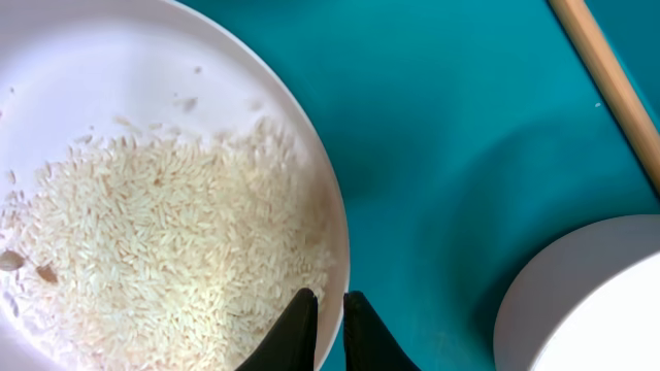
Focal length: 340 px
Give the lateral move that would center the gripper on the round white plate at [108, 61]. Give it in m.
left by 0.082

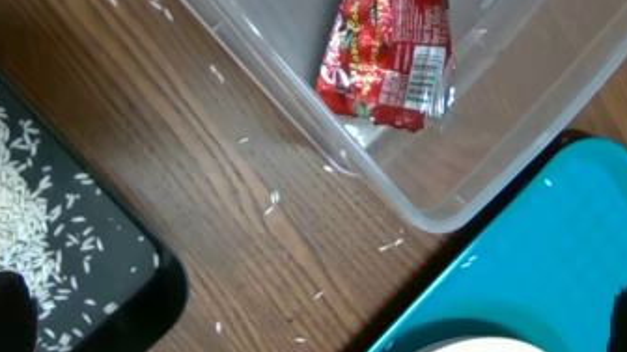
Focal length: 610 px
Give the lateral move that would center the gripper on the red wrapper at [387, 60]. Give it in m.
right by 0.033

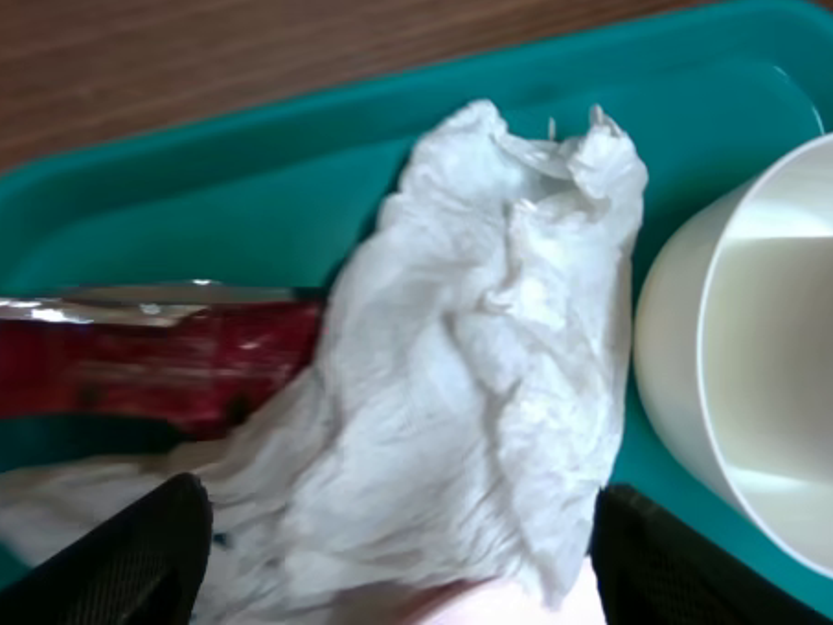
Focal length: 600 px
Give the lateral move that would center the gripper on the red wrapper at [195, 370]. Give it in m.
left by 0.048

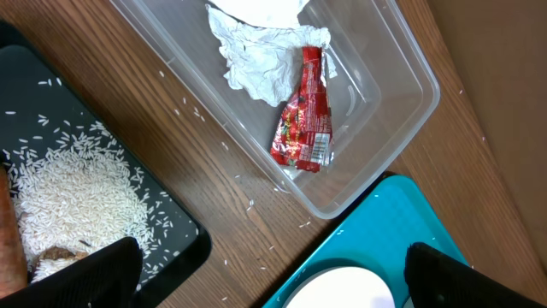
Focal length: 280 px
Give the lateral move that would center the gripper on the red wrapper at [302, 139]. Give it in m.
right by 0.033

